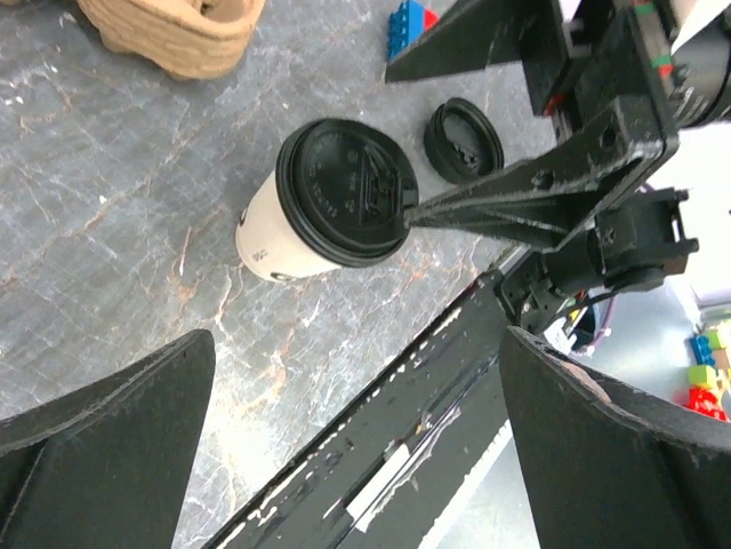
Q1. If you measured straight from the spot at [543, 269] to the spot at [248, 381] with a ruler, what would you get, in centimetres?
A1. about 34.8cm

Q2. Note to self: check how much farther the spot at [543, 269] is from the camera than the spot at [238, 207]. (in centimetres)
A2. about 17.5cm

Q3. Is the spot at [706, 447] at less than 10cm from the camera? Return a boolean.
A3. true

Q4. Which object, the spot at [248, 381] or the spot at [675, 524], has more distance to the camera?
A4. the spot at [248, 381]

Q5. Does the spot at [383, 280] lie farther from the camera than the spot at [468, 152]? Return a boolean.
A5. false

